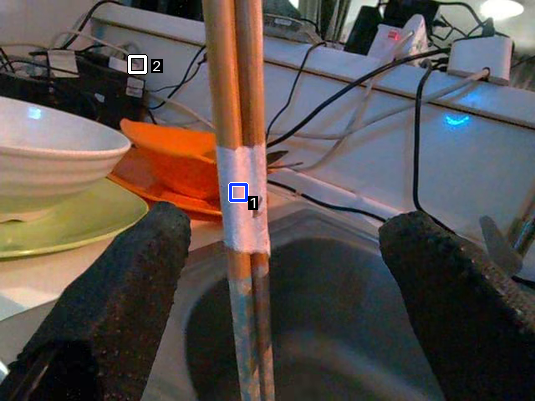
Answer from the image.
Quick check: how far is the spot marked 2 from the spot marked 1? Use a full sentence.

Going straight from the spot marked 2 to the spot marked 1 covers 72.5 centimetres.

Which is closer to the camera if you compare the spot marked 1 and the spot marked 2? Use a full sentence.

Between the spot marked 1 and the spot marked 2, the lens is nearest to the spot marked 1.

